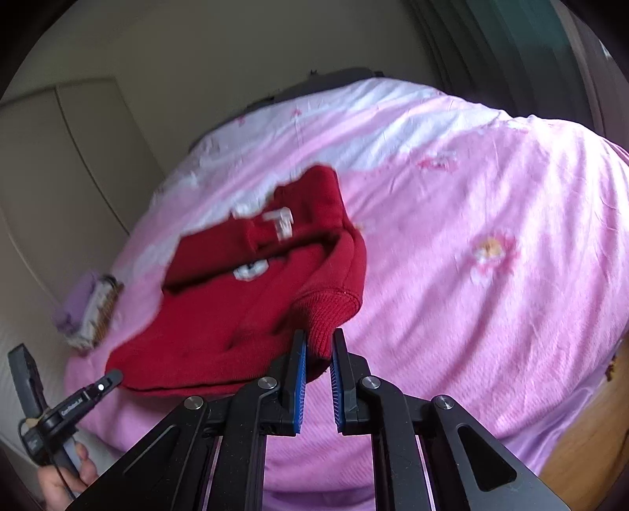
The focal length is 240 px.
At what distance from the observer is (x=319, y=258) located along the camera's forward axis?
0.981ft

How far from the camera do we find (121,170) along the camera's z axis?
1.45 meters

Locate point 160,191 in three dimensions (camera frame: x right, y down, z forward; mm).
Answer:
(-856, -421, 1060)

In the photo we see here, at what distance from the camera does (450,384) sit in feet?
0.49

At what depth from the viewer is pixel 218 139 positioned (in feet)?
2.67

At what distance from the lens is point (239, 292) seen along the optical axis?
312 mm

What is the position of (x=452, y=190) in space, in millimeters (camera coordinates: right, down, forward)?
(180, -106, 279)

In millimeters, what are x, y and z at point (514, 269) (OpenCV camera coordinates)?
(180, 0, 169)

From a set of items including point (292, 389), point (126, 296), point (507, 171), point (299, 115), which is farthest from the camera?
point (299, 115)

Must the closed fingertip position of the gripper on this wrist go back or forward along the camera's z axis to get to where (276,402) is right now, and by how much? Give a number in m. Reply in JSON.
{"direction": "back", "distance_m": 0.057}

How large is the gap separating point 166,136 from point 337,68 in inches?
70.31

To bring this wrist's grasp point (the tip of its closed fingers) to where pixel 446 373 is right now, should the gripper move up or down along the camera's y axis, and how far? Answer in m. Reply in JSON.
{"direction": "down", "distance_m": 0.043}

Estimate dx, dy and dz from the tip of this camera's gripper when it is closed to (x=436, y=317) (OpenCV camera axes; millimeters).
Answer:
(100, 4, 59)

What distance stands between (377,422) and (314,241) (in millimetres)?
277

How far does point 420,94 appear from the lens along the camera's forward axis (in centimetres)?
62.5

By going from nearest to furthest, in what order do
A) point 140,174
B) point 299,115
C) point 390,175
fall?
point 390,175, point 299,115, point 140,174

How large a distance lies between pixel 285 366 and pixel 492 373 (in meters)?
0.16

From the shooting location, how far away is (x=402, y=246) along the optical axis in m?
0.26

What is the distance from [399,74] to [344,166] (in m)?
2.14

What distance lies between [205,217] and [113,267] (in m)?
0.62

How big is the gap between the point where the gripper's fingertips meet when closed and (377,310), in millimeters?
102

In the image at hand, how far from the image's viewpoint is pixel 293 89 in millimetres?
1635

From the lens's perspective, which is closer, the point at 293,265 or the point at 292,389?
the point at 292,389

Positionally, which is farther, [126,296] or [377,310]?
[126,296]

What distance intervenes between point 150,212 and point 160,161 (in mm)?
1701

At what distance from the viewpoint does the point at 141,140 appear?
1.73m

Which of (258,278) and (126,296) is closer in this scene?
(258,278)
